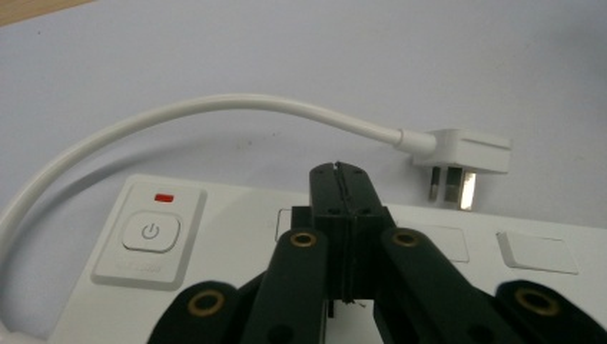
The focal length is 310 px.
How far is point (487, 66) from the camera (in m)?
0.23
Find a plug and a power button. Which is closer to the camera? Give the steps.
Plug: at (471, 152), depth ≈ 13.7 cm
Power button: at (151, 235), depth ≈ 10.7 cm
Comparison: 10.7 < 13.7
Answer: power button
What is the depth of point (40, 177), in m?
0.13
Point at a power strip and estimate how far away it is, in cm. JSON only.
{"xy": [191, 232], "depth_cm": 11.0}
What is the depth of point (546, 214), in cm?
16.5
